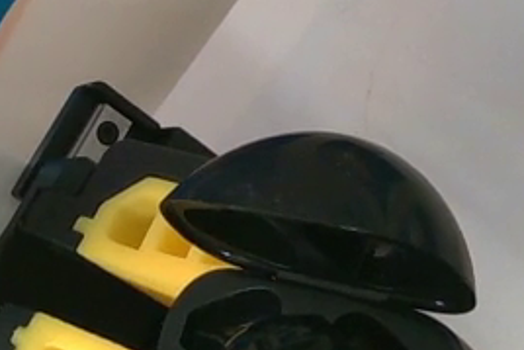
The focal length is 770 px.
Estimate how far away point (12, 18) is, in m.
0.623
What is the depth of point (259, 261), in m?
0.113
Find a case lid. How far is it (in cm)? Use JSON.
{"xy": [321, 210], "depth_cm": 10.1}
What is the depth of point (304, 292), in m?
0.110
